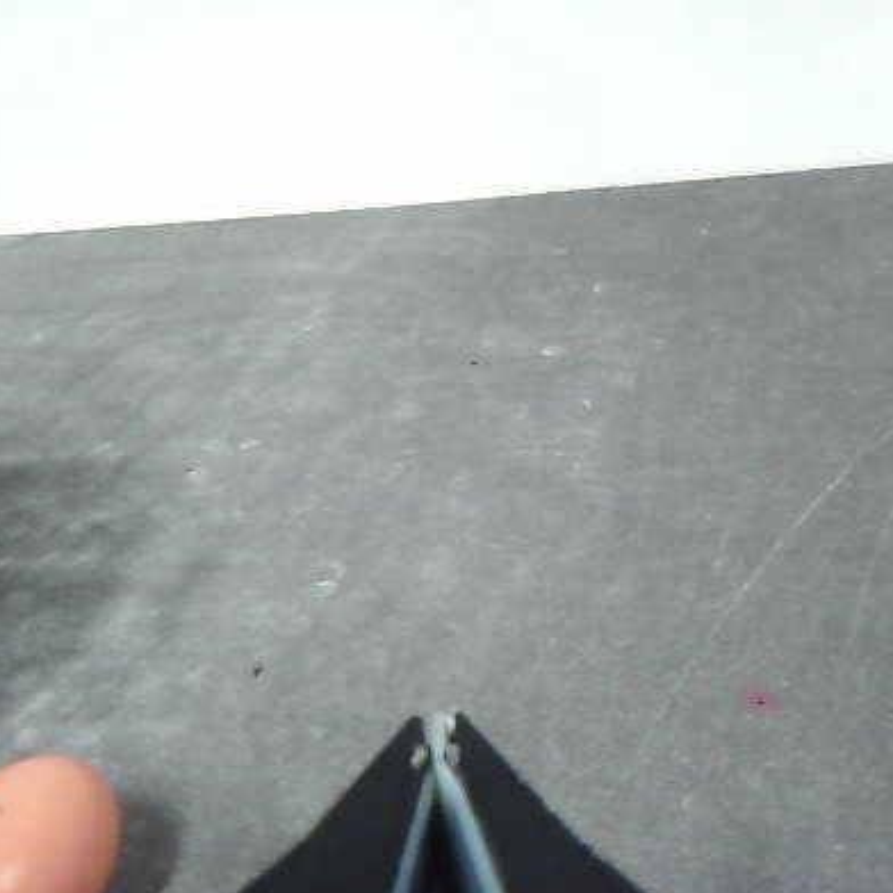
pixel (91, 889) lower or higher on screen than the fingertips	Lower
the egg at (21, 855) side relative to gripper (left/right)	Left
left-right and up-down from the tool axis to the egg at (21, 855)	Left 98 millimeters, down 84 millimeters
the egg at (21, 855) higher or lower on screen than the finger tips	Lower
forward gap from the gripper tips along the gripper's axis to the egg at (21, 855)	85 millimeters
